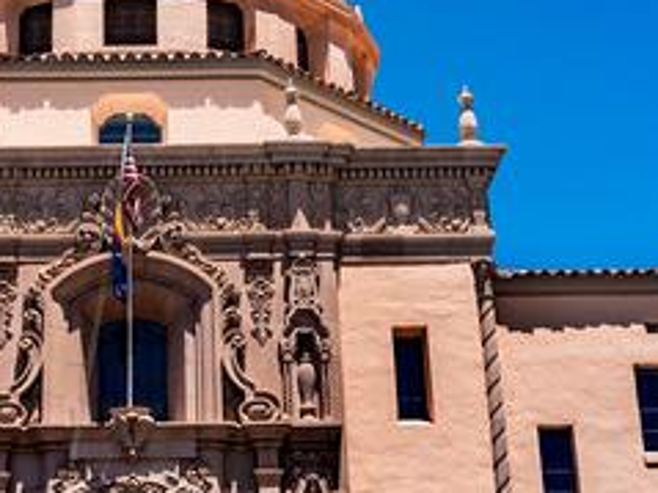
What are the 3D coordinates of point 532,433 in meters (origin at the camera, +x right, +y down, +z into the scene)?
(3.37, 3.12, 27.76)

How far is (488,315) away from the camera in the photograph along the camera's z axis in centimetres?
2820

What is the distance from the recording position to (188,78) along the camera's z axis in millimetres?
30736

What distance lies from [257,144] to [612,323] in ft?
22.5

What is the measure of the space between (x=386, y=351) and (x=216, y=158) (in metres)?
4.43

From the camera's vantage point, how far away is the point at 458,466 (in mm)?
26869

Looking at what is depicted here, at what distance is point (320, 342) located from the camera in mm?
27251

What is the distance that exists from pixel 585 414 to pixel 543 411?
2.24 feet

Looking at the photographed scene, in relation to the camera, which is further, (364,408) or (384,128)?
(384,128)

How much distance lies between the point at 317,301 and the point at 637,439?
18.9 ft

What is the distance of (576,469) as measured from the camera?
2768 cm

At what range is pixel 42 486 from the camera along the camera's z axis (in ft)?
85.2

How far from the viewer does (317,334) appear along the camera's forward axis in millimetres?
27336

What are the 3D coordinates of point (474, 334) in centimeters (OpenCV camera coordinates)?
(244, 148, 2793)

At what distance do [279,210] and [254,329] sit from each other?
87.4 inches

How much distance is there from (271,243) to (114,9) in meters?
8.31

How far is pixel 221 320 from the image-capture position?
1073 inches

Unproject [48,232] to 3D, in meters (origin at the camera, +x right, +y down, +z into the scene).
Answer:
(-4.84, -0.23, 27.68)

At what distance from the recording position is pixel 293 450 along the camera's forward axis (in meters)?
26.5
